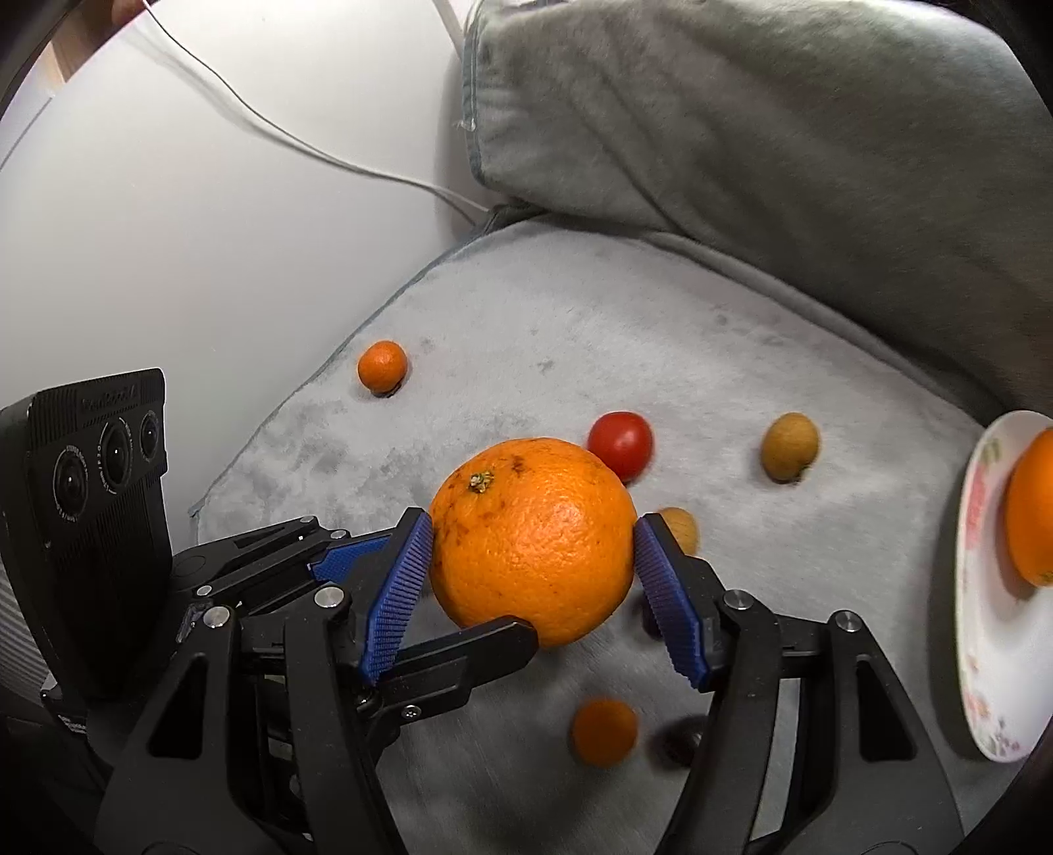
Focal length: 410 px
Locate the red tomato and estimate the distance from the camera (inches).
(620, 444), 7 inches

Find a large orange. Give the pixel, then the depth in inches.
(533, 537), 4 inches

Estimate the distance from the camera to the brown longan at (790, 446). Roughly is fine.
6 inches

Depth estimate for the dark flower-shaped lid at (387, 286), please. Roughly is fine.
I don't see a dark flower-shaped lid.

